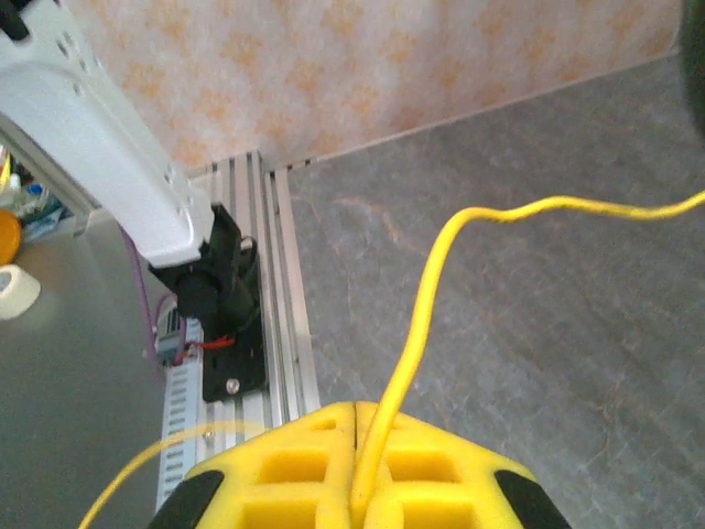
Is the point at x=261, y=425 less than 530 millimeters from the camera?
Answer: yes
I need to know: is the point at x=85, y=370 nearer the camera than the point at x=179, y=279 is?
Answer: no
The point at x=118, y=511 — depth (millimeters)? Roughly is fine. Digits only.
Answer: 397
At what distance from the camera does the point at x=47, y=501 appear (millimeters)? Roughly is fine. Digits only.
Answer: 416
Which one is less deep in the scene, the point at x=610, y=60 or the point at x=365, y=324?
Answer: point at x=365, y=324
